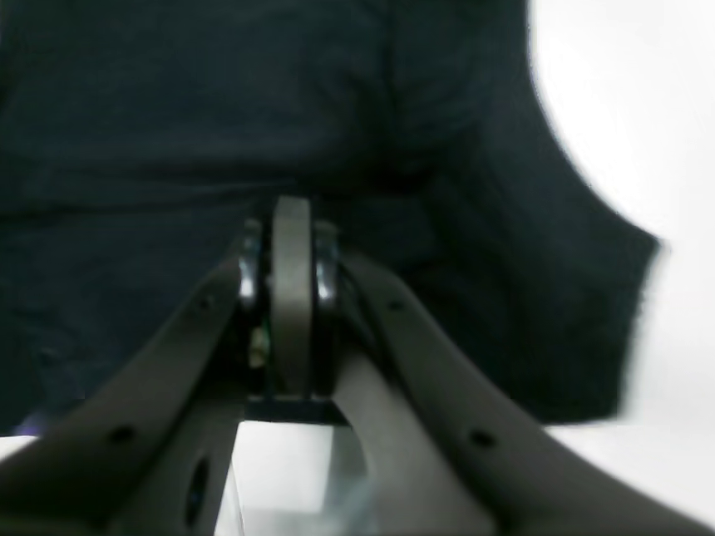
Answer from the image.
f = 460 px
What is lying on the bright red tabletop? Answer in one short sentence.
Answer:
The surface is white, not red, and a dark cloth is lying on it.
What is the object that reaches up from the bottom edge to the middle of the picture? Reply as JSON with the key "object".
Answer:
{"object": "gripper"}
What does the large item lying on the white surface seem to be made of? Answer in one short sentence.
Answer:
It seems to be made of soft fabric.
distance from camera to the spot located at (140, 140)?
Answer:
Around 7.1 inches
